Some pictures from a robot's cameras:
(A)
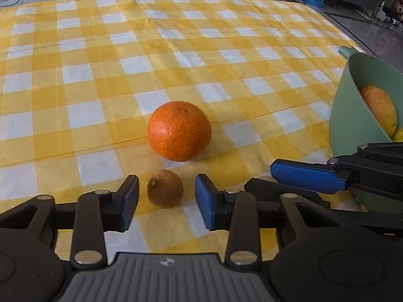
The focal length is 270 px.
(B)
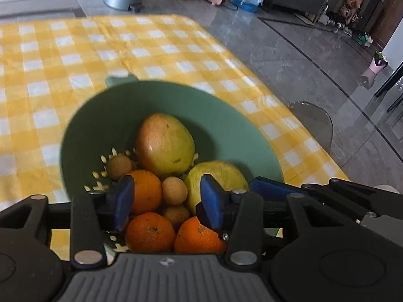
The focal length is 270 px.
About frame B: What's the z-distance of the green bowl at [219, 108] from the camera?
286mm
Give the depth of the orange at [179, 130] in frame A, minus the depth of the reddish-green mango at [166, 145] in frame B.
-74mm
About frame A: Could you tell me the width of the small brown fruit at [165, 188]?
24mm
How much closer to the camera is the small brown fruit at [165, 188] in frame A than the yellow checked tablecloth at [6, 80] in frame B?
157mm
